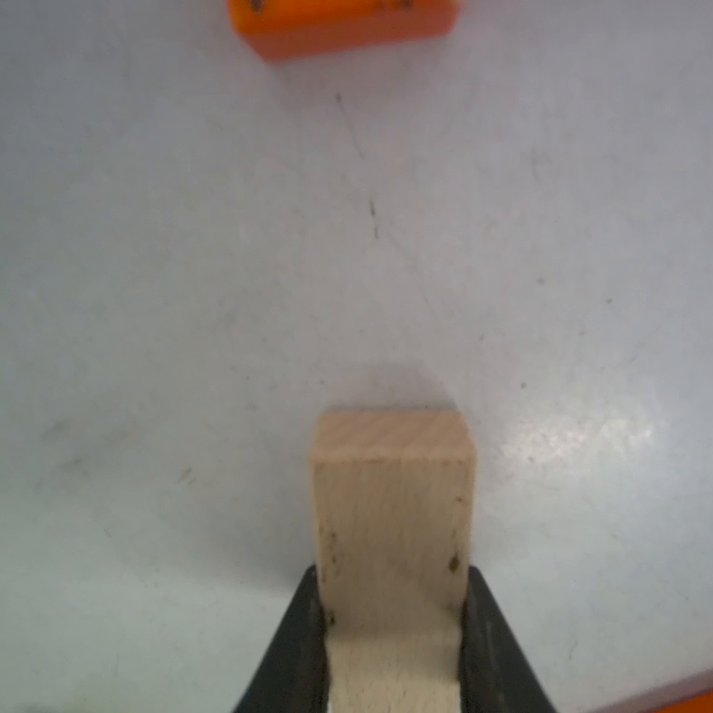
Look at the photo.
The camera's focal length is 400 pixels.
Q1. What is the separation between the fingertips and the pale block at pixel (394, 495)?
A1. 38 mm

